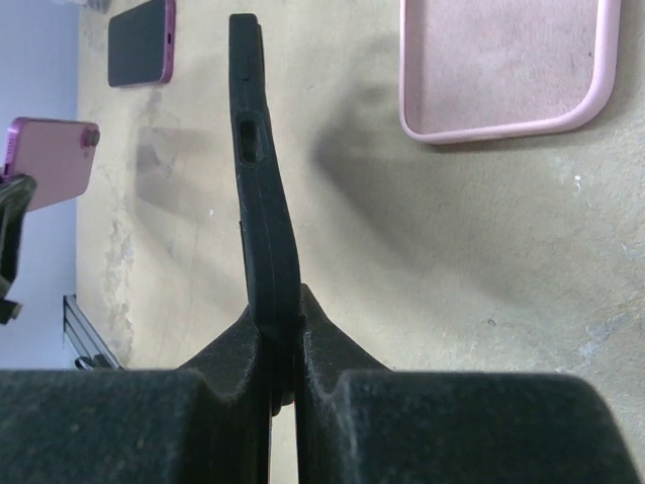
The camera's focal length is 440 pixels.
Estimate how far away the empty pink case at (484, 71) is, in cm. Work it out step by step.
True size ≈ 7.7 cm
Opposite edges: (399, 71), (615, 71)
Apparent size = 615 - 399 = 216 px
Depth = focal length · true size / apparent size = 440 · 7.7 / 216 = 15.7 cm
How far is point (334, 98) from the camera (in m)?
0.23
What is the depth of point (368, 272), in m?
0.22
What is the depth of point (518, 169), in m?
0.16
